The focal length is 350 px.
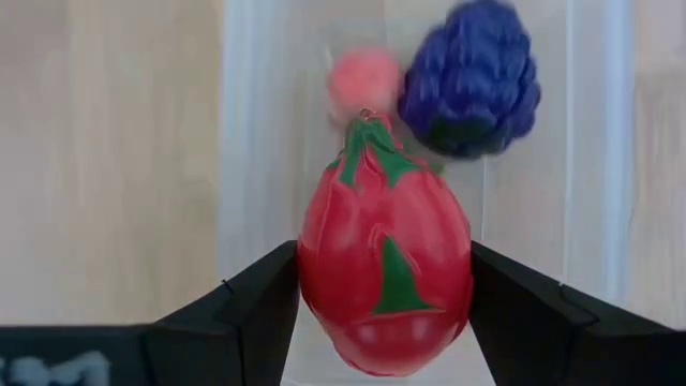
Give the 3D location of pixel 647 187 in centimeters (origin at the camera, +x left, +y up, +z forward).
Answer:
(-14.2, 0.4, 16.1)

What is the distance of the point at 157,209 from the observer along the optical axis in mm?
151

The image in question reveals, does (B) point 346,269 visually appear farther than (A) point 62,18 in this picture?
No

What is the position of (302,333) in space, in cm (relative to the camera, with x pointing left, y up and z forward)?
(1.8, -6.1, 15.3)

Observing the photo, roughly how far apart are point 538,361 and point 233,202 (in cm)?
12.6

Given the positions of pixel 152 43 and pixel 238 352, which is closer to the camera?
pixel 238 352

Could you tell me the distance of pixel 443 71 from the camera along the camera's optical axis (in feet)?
0.380

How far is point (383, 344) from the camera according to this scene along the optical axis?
0.266ft

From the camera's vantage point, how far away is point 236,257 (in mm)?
153

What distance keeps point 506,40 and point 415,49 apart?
2.03 inches

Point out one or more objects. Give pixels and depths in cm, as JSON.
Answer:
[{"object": "pink ball", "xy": [363, 84], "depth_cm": 12.7}, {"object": "purple berry", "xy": [472, 79], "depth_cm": 11.1}]

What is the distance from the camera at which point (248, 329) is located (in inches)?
2.45

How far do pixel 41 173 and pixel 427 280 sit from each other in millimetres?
169

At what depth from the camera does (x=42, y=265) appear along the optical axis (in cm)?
14.9

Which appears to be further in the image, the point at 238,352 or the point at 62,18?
the point at 62,18

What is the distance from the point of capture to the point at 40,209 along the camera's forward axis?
0.149 meters

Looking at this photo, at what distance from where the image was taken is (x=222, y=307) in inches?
2.51

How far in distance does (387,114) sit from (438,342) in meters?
0.081
